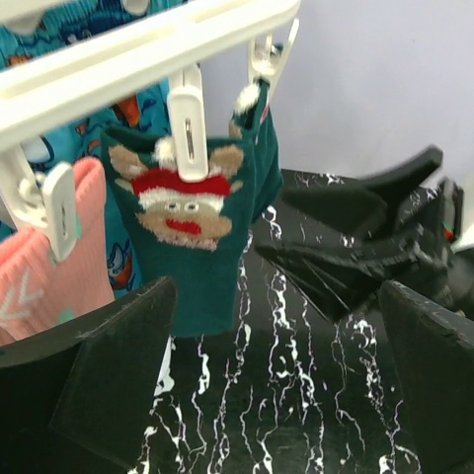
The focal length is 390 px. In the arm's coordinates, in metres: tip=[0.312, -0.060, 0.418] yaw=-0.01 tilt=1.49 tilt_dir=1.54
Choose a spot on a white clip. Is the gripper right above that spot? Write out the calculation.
White clip: at (191, 118)
Spot straight below the gripper: (214, 442)
Offset right in the picture ≈ -0.044 m
Offset up in the picture ≈ 0.072 m
Picture right, in the arm's axes = (cos(yaw), sin(yaw)) = (cos(-0.01), sin(-0.01)) = (1.000, -0.010)
Picture up, in the arm's axes = (-sin(yaw), cos(yaw)) = (0.010, 1.000)
Move = offset right × picture right + offset up × picture up = -0.044 × (1.000, -0.010) + 0.072 × (0.010, 1.000) = (-0.043, 0.072) m
Target = tip + move = (0.312, -0.060) + (-0.043, 0.072) = (0.269, 0.012) m
Distance to move = √((-0.043)² + 0.072²) = 0.084 m
Lined up (within 0.02 m)? 0.084 ≥ 0.02, so no
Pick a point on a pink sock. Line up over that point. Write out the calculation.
Pink sock: at (35, 285)
Spot straight below the gripper: (214, 442)
Offset right in the picture ≈ -0.095 m
Offset up in the picture ≈ 0.002 m
Picture right, in the arm's axes = (cos(yaw), sin(yaw)) = (cos(-0.01), sin(-0.01)) = (1.000, -0.010)
Picture up, in the arm's axes = (-sin(yaw), cos(yaw)) = (0.010, 1.000)
Move = offset right × picture right + offset up × picture up = -0.095 × (1.000, -0.010) + 0.002 × (0.010, 1.000) = (-0.095, 0.003) m
Target = tip + move = (0.312, -0.060) + (-0.095, 0.003) = (0.217, -0.057) m
Distance to move = √((-0.095)² + 0.003²) = 0.095 m
Lined up to begin with (within 0.02 m)? 0.095 ≥ 0.02, so no
